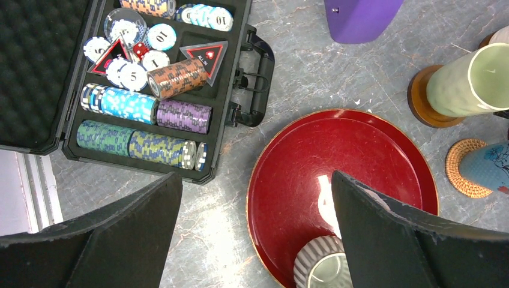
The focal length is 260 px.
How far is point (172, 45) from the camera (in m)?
0.370
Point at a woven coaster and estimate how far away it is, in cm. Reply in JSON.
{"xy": [467, 145], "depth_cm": 43.5}
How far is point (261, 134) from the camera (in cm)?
42.2
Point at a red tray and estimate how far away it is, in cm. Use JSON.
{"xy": [343, 140], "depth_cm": 42.7}
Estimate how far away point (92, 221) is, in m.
0.081
